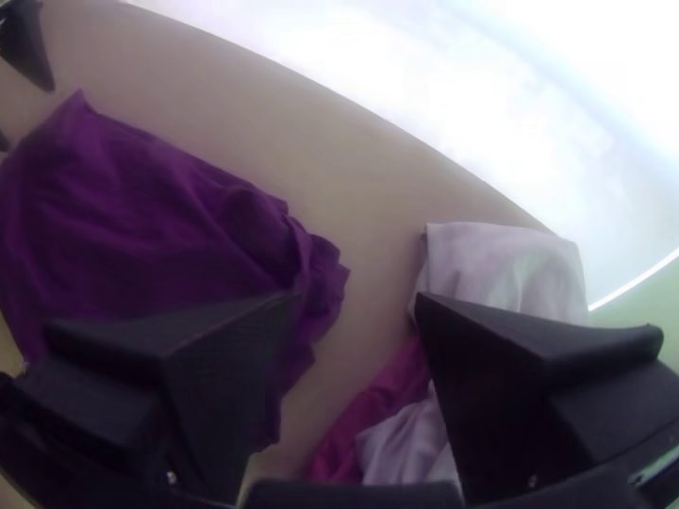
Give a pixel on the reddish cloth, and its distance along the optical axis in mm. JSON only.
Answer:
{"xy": [376, 403], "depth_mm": 200}

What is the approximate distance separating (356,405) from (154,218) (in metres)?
0.172

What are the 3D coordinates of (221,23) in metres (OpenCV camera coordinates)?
(-0.237, -0.434, 0.474)

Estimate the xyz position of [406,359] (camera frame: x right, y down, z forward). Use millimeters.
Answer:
(47, 76, 220)

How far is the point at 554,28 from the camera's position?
30.6cm

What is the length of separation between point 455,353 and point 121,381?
0.074 metres

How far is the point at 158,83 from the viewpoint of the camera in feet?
0.962

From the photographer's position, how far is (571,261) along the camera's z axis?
9.00 inches

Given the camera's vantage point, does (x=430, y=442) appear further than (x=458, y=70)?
No

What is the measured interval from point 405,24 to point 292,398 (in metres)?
0.529

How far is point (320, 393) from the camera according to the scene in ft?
0.671

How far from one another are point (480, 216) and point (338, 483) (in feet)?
0.988

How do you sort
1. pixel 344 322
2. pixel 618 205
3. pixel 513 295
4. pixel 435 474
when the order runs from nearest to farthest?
pixel 435 474, pixel 513 295, pixel 344 322, pixel 618 205

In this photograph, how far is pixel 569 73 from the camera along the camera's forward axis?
0.341 meters

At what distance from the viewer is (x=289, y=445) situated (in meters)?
0.181

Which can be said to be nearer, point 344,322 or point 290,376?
point 290,376

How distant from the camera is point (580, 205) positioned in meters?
0.475

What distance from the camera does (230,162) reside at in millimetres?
273
